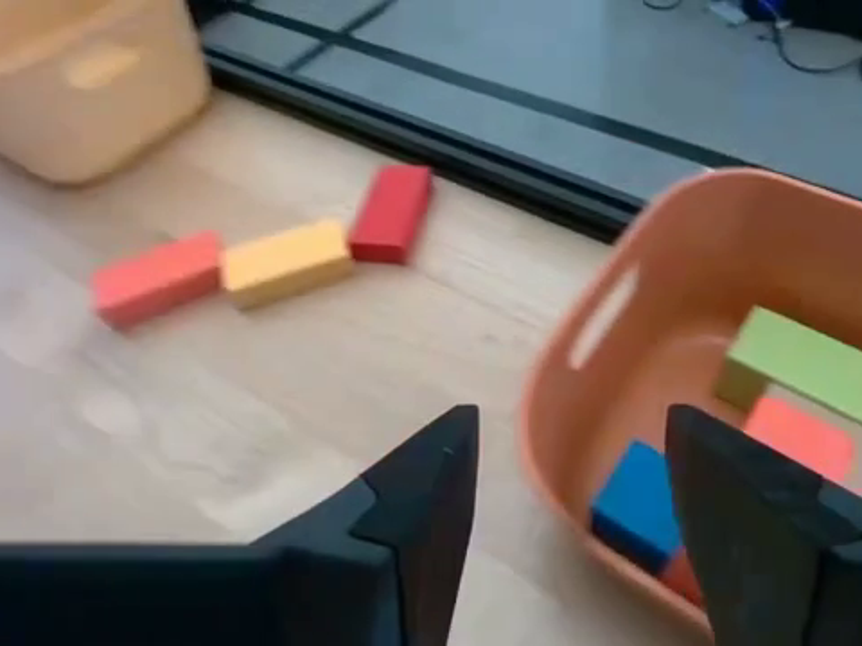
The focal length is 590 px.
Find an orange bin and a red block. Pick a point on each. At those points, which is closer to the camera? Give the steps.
Orange bin: at (751, 239), depth ~ 22.4 cm
Red block: at (392, 216), depth ~ 30.0 cm
Comparison: 22.4 < 30.0
Closer to the camera: orange bin
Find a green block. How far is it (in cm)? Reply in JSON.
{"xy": [783, 352], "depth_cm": 21.9}
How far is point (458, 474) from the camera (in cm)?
8.5
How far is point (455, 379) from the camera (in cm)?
25.9
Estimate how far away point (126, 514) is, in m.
0.231
